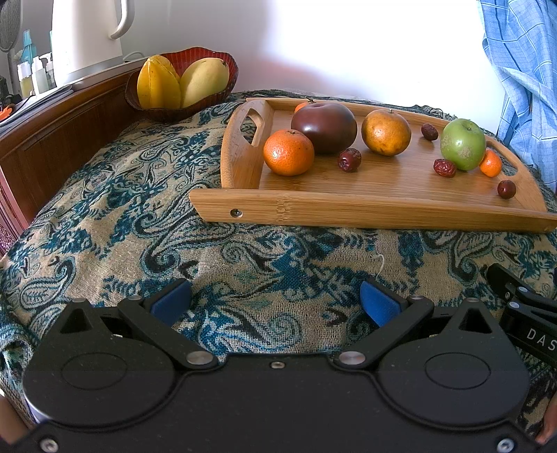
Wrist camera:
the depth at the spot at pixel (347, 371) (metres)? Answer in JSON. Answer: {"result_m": 0.054}
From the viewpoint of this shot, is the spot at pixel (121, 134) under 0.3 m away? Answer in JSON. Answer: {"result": false}
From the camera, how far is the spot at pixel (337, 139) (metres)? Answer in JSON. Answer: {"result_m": 0.231}
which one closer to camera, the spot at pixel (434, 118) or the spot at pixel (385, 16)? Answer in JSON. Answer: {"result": "spot at pixel (434, 118)"}
